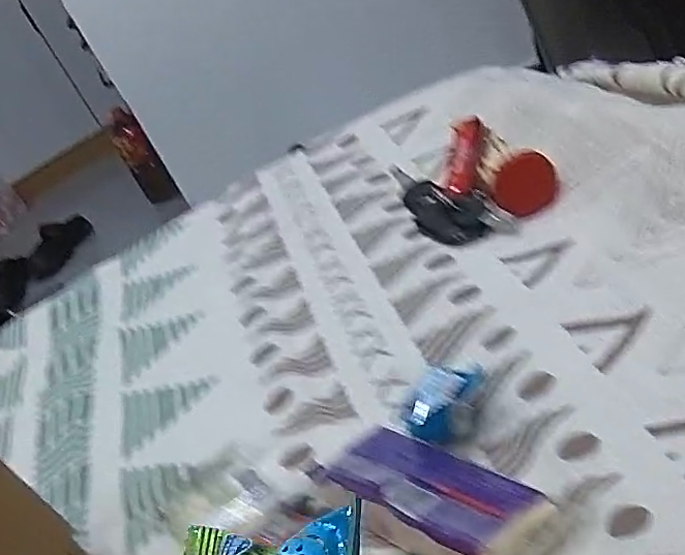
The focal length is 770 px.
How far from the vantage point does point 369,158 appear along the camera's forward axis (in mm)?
639

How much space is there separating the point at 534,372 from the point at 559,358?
0.015m

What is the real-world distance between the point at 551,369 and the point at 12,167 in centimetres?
279.3

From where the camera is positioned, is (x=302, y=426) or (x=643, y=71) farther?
(x=643, y=71)

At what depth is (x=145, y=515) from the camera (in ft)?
1.342

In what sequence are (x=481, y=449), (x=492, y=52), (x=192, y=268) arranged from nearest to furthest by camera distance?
(x=481, y=449), (x=192, y=268), (x=492, y=52)

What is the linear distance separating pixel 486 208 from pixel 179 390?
0.766ft

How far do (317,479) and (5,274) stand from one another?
6.310 feet

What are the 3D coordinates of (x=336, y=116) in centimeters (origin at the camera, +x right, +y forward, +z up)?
(-1.0, 169.1, 36.0)

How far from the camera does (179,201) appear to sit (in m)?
2.067

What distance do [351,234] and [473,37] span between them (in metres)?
1.250

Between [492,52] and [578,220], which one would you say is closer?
[578,220]

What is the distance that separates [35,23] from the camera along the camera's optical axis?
253.0cm

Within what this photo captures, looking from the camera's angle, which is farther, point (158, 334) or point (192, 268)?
point (192, 268)

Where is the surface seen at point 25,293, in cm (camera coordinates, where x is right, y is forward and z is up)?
(-88.5, 204.6, -2.1)

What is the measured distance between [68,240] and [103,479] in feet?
5.886

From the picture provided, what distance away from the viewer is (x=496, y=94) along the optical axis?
1.996ft

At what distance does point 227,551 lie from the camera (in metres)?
0.140

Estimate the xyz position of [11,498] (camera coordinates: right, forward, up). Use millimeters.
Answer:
(-166, 350, -107)

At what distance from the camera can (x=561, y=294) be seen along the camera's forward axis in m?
0.408

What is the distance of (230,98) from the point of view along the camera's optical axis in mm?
1625

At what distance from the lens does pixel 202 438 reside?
44.5 cm

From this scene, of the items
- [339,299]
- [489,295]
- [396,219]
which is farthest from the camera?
[396,219]
